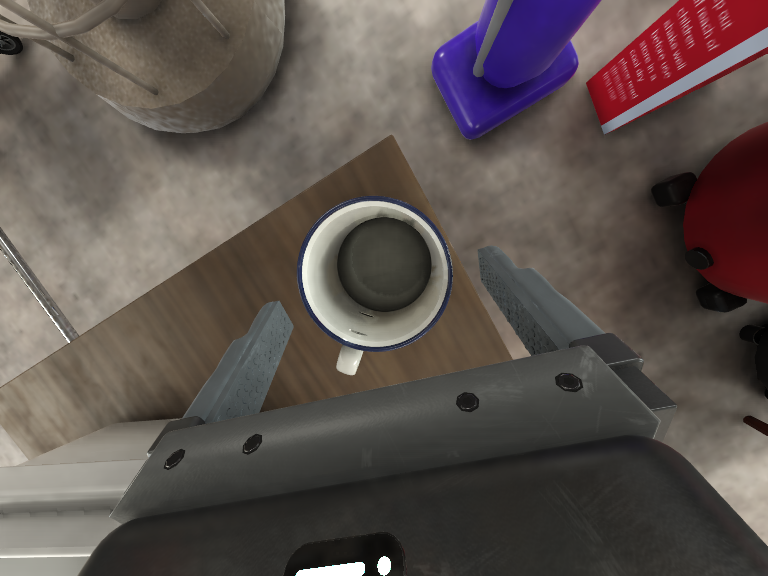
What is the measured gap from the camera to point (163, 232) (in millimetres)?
768

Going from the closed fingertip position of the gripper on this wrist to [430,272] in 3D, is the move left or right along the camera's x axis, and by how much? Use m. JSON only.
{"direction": "right", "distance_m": 0.041}

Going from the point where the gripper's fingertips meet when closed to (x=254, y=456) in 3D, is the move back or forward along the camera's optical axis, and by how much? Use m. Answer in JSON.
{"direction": "back", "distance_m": 0.093}

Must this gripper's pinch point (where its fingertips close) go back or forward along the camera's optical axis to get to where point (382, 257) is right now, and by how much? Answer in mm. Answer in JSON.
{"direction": "forward", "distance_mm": 75}

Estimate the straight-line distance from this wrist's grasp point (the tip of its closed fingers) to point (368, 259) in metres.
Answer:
0.081

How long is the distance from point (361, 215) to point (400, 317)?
0.079 metres

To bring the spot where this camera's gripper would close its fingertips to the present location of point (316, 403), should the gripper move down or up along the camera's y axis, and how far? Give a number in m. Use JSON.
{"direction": "down", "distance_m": 0.028}

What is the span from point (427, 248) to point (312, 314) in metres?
0.111

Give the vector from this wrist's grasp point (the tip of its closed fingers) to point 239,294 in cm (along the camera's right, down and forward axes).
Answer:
(-12.7, 0.5, 9.4)

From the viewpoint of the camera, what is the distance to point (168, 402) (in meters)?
0.273

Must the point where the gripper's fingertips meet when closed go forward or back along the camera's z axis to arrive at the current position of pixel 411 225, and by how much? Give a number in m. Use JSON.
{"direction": "forward", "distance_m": 0.064}

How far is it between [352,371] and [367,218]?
0.114 meters

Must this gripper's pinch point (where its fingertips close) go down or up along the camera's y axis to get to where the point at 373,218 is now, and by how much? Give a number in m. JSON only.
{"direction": "up", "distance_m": 0.058}

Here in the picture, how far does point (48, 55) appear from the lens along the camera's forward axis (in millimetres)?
713

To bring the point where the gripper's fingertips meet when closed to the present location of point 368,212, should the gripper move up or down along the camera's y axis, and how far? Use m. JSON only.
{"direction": "up", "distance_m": 0.051}

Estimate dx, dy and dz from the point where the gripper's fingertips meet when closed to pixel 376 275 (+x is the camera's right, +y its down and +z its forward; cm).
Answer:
(-0.3, -1.2, 7.8)

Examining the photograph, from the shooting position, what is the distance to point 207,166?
72.8cm

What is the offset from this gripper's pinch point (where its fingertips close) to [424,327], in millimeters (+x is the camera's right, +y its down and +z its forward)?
(26, 22, 5)

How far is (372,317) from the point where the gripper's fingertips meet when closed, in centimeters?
6.6

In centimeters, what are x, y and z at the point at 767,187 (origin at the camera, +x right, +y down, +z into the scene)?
(63.2, -16.6, 45.5)
